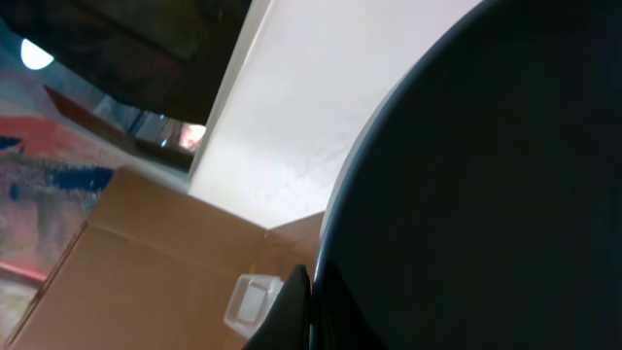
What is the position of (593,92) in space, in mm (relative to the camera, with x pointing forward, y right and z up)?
(104, 95, 27)

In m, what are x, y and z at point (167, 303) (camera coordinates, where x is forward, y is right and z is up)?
(1.069, -0.479, -0.445)

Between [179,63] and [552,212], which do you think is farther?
[179,63]

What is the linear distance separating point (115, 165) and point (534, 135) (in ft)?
4.17

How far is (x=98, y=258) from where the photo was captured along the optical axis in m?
1.02

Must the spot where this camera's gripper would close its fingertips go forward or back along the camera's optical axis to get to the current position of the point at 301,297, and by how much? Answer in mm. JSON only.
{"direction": "back", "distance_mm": 20}

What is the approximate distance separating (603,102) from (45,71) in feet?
4.62

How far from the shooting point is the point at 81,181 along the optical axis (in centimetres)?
106.2

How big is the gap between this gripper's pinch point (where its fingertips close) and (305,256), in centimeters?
77.9

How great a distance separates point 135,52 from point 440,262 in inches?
56.76

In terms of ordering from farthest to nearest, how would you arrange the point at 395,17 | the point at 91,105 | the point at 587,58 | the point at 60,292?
the point at 91,105, the point at 60,292, the point at 395,17, the point at 587,58

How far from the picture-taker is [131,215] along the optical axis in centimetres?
110.1

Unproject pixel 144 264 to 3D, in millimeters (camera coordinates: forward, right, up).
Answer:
(1074, -561, -313)

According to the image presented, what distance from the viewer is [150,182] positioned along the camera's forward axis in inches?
45.66

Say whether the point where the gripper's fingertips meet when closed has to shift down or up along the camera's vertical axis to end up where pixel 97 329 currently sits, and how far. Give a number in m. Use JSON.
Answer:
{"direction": "down", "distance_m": 0.444}

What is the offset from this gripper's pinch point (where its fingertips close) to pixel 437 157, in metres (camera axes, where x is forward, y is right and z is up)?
(0.008, 0.043, 0.040)

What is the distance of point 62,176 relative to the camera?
3.424 feet

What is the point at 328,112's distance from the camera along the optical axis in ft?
1.60

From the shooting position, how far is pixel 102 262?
102.2 centimetres

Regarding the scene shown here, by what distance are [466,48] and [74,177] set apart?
1.28m

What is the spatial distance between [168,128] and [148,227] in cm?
38.8

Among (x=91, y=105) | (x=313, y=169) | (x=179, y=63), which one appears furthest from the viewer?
(x=179, y=63)

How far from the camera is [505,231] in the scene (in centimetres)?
11.5

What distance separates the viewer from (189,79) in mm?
1302

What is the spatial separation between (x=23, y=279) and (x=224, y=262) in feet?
1.94

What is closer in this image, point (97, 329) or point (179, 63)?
point (97, 329)

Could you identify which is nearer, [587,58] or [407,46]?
[587,58]
